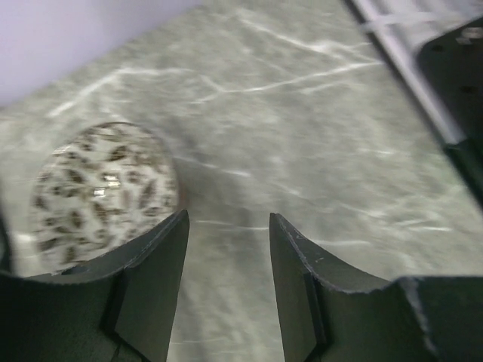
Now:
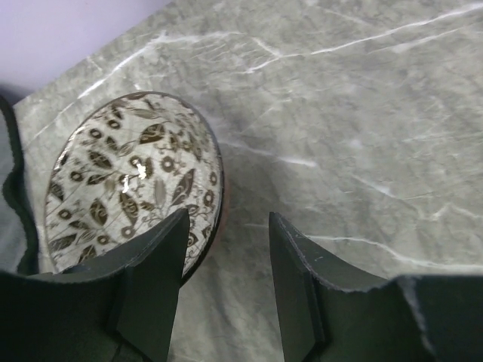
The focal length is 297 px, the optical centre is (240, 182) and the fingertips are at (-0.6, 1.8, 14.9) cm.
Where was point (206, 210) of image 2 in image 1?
[166, 211]
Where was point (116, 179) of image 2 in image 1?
[89, 191]
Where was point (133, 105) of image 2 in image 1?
[104, 132]
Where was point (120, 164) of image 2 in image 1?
[92, 179]
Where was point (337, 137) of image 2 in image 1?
[264, 154]
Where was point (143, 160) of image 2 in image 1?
[112, 175]
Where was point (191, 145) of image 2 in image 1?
[153, 160]
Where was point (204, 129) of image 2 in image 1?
[162, 148]
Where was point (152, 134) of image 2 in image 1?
[120, 154]
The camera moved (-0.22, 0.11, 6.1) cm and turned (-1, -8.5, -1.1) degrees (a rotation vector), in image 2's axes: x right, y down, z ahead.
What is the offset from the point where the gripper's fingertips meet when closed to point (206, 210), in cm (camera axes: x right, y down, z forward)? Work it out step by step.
Same point in image 1: (166, 211)
Lens distortion: small
Corrected for the turn = (166, 211) rotated by (1, 8.5, 1.1) degrees = (211, 204)
Shift in y = 204 − 210 = -6 px, too small to triangulate
Depth ≈ 18.6 cm
Right of the camera = (x − centre x) × depth / focal length = (206 − 240) × 18.6 / 297 = -2.1 cm
Down from the camera = (y − centre y) × depth / focal length = (210 − 182) × 18.6 / 297 = 1.8 cm
Offset = (right, down, depth) − fingertips = (-2.1, 1.8, 18.6) − (-0.6, 1.8, 14.9) = (-1.5, 0.0, 3.7) cm
Between the fingers? no
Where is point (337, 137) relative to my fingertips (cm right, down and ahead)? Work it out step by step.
Same point in image 1: (264, 154)
Lens distortion: small
Corrected for the turn = (264, 154) rotated by (1, 8.5, 1.1) degrees = (310, 149)
Shift in x = 310 − 337 = -27 px
Pixels from centre = 310 − 240 = 70 px
Depth = (focal length × move right − pixels from centre × move ahead) / shift = (297 × (-0.22) − 70 × 6.1) / (-27) = (-65.34 − 427) / (-27) = -492.34 / (-27) = 18.2 cm
Right of the camera = (x − centre x) × depth / focal length = (337 − 240) × 18.2 / 297 = 5.9 cm
Down from the camera = (y − centre y) × depth / focal length = (137 − 182) × 18.2 / 297 = -2.8 cm
Offset = (right, down, depth) − fingertips = (5.9, -2.8, 18.2) − (-0.6, 1.8, 14.9) = (6.5, -4.6, 3.3) cm
Between the fingers? no
